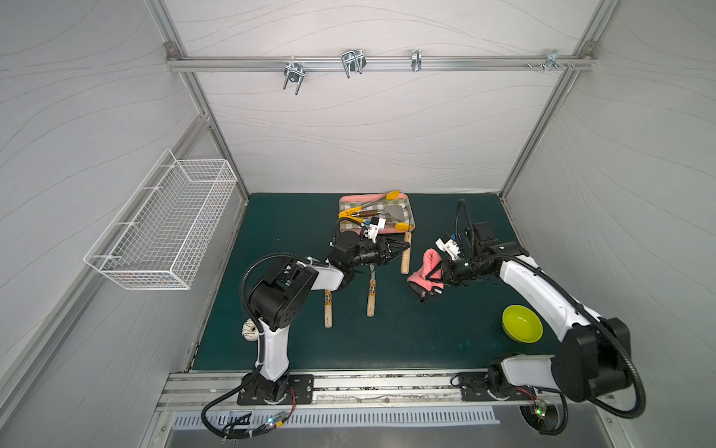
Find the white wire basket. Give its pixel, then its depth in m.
(162, 238), 0.693 m
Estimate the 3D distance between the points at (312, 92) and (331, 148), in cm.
23.2
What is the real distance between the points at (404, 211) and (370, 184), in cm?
20.2
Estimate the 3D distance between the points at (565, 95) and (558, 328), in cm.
81.6
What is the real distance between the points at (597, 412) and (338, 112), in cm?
116.7
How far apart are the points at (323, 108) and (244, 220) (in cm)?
56.8
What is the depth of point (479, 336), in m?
0.85
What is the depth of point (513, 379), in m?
0.62
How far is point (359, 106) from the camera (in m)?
0.96
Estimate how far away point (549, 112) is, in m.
0.95
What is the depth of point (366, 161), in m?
1.15
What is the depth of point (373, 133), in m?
1.03
